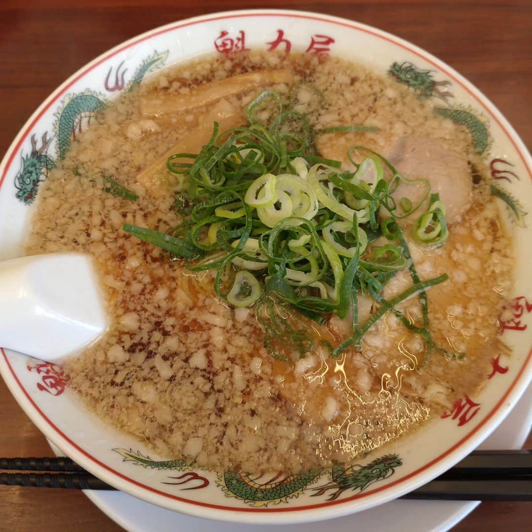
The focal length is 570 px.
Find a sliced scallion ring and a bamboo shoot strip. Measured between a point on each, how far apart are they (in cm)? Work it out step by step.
Sliced scallion ring: at (244, 290), depth: about 19.9 cm
Bamboo shoot strip: at (212, 92), depth: about 23.7 cm
Gap in the image plane: about 8.1 cm
Depth gap = 23.7 - 19.9 = 3.8 cm
Total distance = sqrt(gap in the image plane^2 + depth gap^2) = sqrt(8.1^2 + 3.8^2) = 8.9 cm
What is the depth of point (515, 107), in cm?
27.4
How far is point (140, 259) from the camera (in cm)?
20.6
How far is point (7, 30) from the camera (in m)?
0.30
